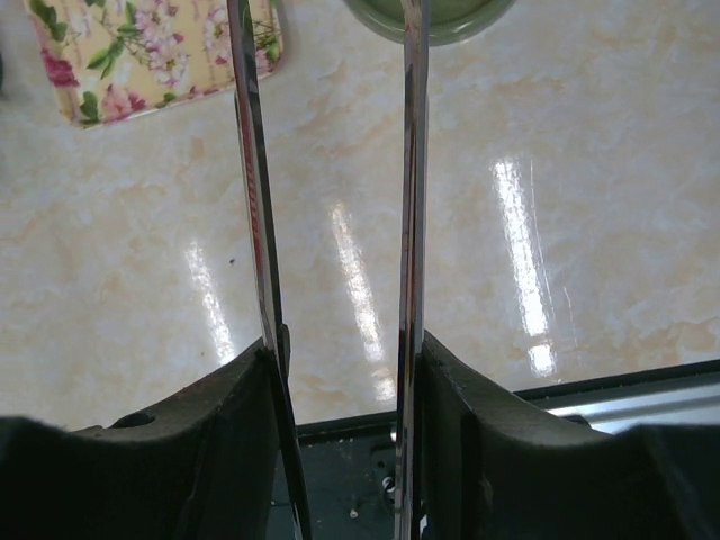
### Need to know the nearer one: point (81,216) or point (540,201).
Point (540,201)

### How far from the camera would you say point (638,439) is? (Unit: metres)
0.03 m

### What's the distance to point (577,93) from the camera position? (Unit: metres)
0.34 m

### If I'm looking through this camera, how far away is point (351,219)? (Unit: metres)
0.39 m

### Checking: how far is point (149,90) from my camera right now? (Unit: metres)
0.39 m

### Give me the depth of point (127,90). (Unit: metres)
0.39 m

